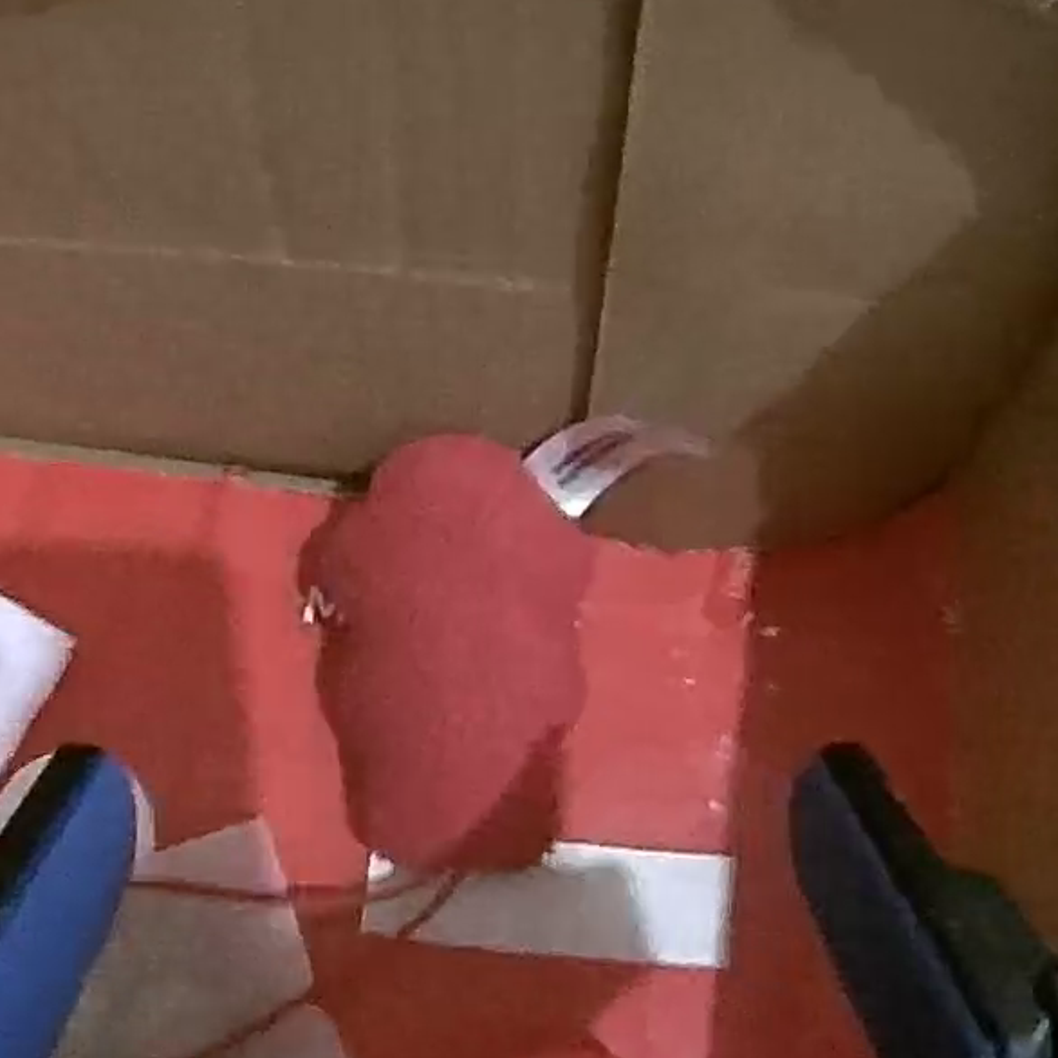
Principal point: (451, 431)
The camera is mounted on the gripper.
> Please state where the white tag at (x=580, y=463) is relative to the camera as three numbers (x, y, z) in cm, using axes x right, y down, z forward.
[2.1, -0.2, 19.0]
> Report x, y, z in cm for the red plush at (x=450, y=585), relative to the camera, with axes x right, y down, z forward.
[-0.1, 1.8, 18.0]
